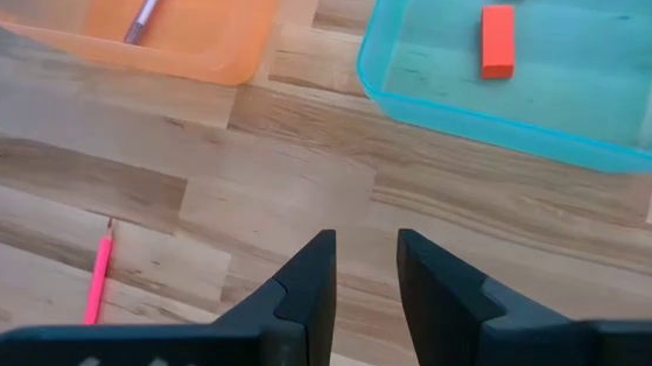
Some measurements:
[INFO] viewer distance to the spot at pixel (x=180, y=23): 311 millimeters
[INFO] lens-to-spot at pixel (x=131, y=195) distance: 298 millimeters
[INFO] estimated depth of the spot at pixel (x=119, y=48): 247 millimeters
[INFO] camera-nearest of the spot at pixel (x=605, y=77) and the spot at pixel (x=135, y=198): The spot at pixel (x=605, y=77)
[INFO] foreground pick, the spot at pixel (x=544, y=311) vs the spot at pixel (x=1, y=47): The spot at pixel (x=544, y=311)
